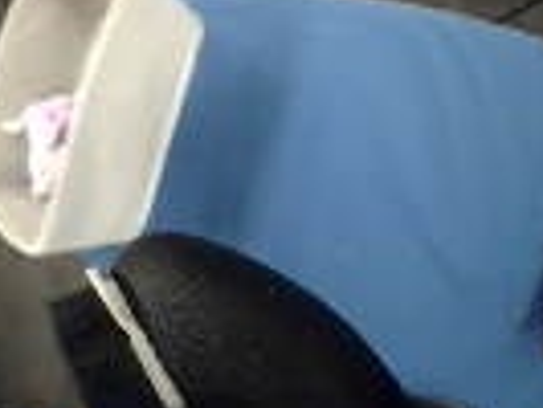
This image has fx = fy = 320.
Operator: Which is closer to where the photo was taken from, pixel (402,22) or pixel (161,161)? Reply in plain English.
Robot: Pretty sure it's pixel (402,22).
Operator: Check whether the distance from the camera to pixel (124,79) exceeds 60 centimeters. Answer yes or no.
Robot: No
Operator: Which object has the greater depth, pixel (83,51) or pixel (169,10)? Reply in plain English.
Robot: My answer is pixel (83,51).
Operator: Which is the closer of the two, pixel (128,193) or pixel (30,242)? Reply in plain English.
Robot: It looks like pixel (30,242) is nearer.
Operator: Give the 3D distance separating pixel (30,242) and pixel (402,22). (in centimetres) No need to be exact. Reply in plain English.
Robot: My estimate is 48 centimeters.
